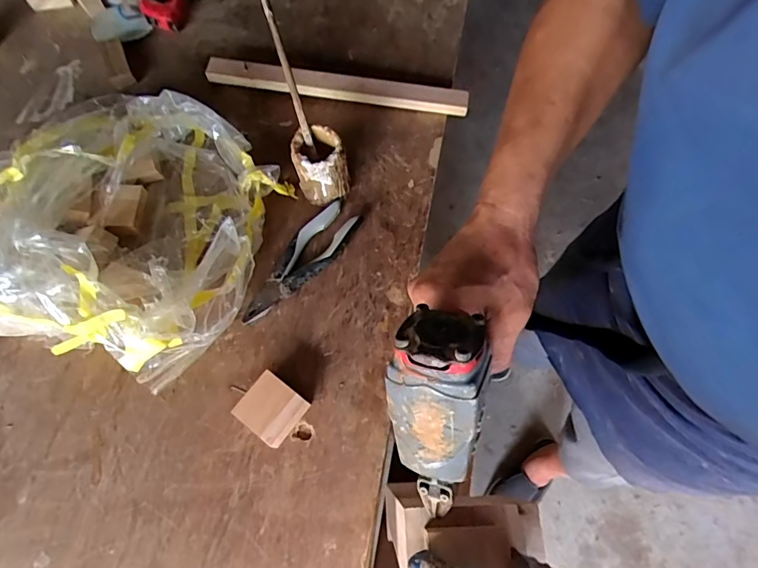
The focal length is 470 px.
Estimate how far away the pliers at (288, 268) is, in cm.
59.4
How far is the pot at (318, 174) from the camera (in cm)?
60.2
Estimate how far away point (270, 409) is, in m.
0.51
